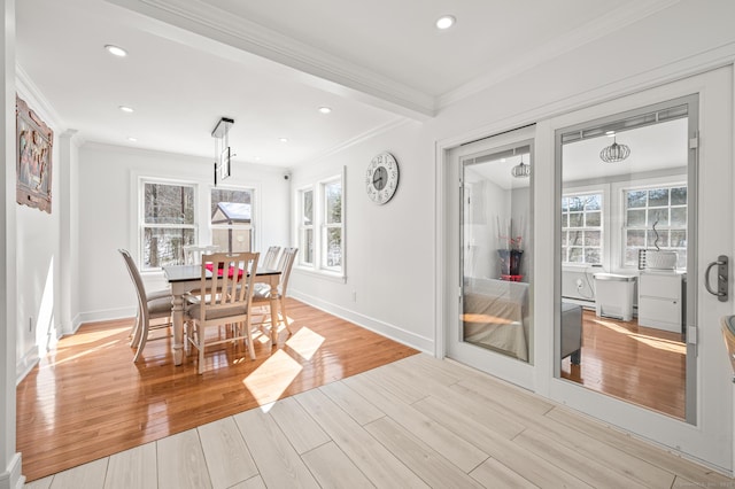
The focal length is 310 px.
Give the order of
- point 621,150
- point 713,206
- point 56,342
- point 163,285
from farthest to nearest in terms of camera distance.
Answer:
point 163,285, point 56,342, point 621,150, point 713,206

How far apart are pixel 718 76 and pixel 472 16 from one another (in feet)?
4.36

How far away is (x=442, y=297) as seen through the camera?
3094 millimetres

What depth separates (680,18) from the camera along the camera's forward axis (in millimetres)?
1693

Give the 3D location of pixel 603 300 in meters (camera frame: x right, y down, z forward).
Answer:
(1.65, 0.39, 2.17)

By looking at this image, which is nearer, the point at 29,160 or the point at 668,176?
the point at 668,176

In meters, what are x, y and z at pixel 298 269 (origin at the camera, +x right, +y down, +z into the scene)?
(-1.33, 0.47, 5.92)

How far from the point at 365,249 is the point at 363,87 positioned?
2.11m

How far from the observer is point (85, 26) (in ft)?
6.56

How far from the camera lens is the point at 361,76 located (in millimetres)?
2576

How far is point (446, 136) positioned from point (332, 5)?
1.55 m

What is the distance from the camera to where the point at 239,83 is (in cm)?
273

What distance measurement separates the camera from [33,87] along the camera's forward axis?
111 inches

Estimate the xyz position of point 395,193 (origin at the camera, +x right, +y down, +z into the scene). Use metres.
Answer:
(0.33, -0.60, 3.67)

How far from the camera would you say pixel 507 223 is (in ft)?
8.77

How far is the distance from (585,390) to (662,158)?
1.55 meters

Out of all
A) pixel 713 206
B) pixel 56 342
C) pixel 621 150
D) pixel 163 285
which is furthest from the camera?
pixel 163 285

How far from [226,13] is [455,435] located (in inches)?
116

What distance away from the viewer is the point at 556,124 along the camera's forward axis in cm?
224

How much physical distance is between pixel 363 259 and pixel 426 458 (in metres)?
2.74

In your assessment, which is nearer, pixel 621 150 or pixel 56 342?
pixel 621 150

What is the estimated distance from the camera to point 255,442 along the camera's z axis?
184cm

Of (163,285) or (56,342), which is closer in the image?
(56,342)
